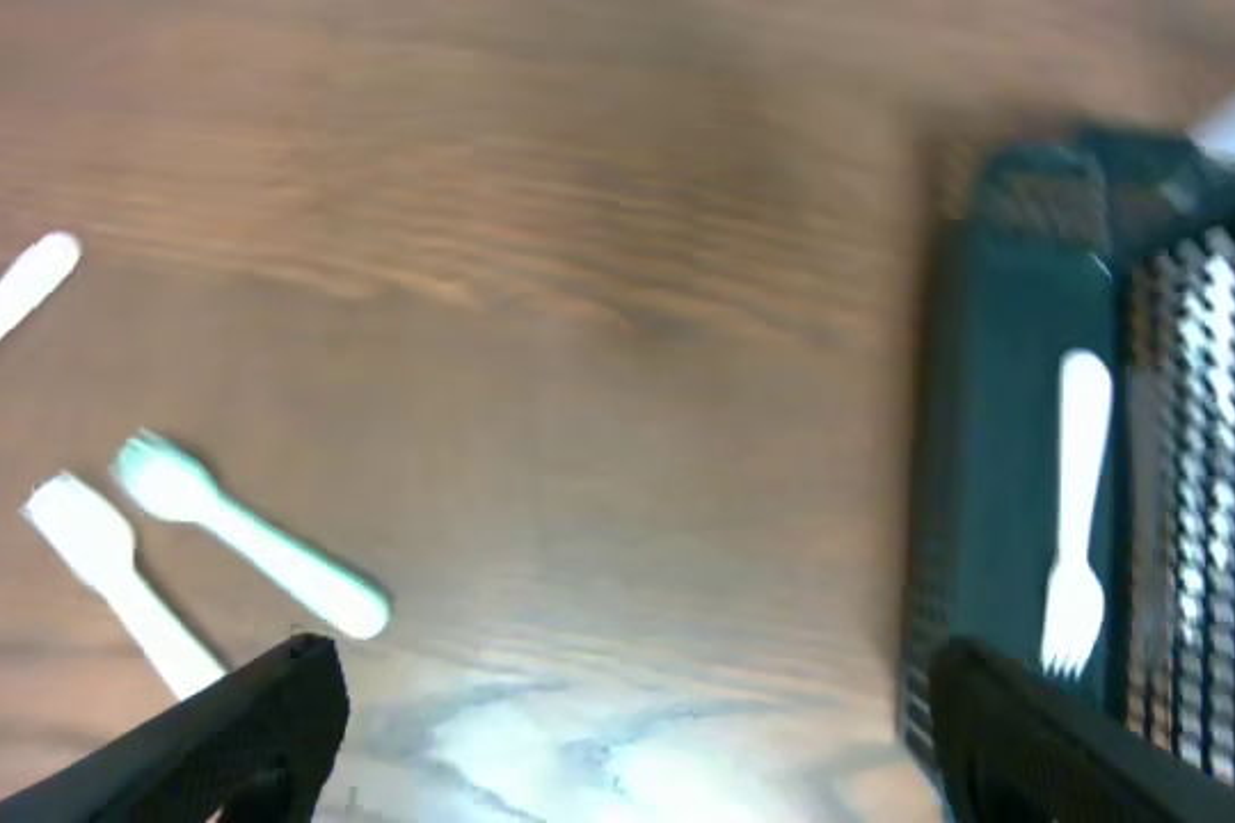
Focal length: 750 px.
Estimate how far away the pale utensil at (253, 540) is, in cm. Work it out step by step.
Actual span: about 15.8 cm
Edges: (122, 453), (382, 627)
Span in the image = sqrt((382 - 122)^2 + (627 - 453)^2) = 313 px
Depth = focal length * actual span / span in the image = 750 * 15.8 / 313 = 37.9 cm
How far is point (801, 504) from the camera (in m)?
0.376
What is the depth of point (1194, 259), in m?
0.339
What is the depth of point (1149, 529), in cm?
35.9
